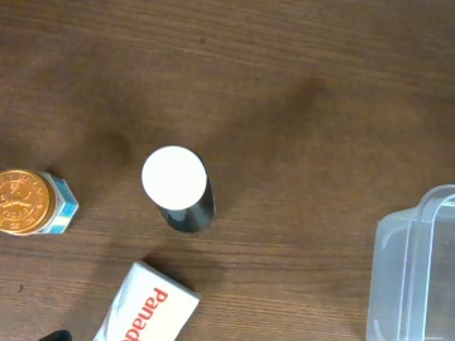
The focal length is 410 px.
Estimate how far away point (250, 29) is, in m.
0.322
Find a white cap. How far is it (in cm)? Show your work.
Position in the image: (176, 187)
Endpoints: (151, 155), (197, 200)
Span in pixels = √((197 - 151)² + (200 - 155)²) = 64 px
Actual span ≈ 3.1 cm
Distance = focal length × actual span / span in pixels = 410 × 3.1 / 64 = 19.9 cm
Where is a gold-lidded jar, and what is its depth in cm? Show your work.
Position in the image: (24, 202)
Endpoints: (29, 171), (29, 234)
Span in pixels = 234 - 171 = 63 px
Actual span ≈ 3.8 cm
Distance = focal length × actual span / span in pixels = 410 × 3.8 / 63 = 24.7 cm
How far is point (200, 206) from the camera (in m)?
0.219
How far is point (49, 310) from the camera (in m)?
0.286
